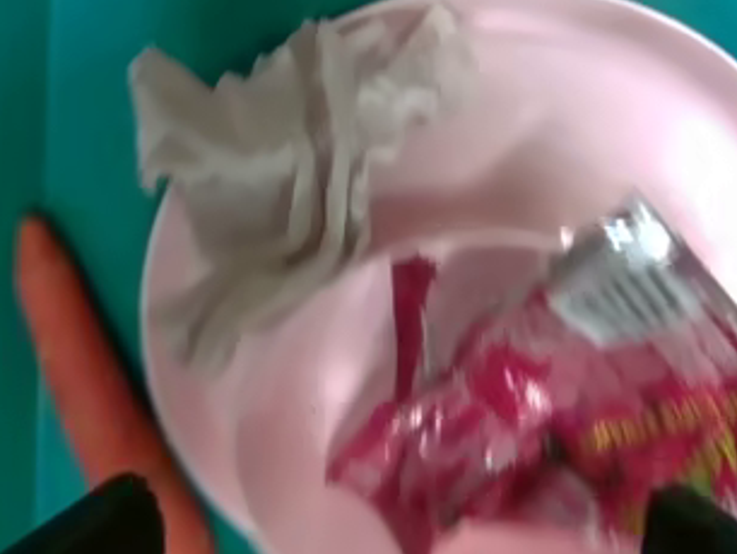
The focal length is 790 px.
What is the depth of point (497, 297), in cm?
18.8
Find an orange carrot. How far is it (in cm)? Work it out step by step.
Position in the image: (116, 441)
Edge pixels: (71, 440), (141, 409)
Apparent size = √((141 − 71)² + (440 − 409)²) = 77 px
True size ≈ 2.1 cm
Depth = focal length × true size / apparent size = 790 × 2.1 / 77 = 21.5 cm
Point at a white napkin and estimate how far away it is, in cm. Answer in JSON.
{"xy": [266, 143], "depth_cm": 15.3}
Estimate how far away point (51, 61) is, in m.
0.204
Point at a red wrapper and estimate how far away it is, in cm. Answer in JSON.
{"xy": [612, 391], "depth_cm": 18.3}
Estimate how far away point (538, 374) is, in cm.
19.3
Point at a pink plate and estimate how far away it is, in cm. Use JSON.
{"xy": [620, 112], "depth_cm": 19.2}
